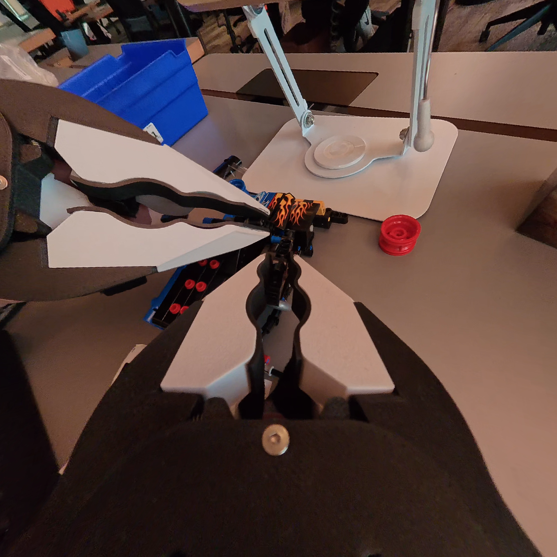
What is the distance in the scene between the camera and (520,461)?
0.130 meters

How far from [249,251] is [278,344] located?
3.31 inches

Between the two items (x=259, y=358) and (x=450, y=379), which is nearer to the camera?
(x=259, y=358)

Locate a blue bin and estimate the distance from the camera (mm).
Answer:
(144, 87), 344 mm

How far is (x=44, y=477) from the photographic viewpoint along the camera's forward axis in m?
0.181

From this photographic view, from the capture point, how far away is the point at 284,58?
0.248 m

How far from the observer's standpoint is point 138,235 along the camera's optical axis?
0.110 metres

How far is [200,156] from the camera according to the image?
1.239ft

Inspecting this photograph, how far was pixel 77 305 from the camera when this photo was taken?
10.93 inches

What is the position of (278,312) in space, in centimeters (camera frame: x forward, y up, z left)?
(16.8, -2.4, 0.0)

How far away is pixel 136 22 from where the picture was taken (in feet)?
5.818

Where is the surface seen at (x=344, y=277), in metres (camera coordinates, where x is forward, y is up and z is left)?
(0.211, 0.001, -0.060)

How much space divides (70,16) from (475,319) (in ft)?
17.127

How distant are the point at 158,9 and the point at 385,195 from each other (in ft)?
9.128

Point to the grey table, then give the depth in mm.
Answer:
(452, 301), 179 mm

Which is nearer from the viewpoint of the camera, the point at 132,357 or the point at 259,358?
the point at 259,358

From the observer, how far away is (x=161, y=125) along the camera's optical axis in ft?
1.278

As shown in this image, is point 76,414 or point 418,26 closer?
point 418,26

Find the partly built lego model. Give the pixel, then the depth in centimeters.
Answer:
(296,215), 18.4 centimeters

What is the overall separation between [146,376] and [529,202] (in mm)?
303

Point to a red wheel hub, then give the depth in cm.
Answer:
[399,235], 20.7 cm
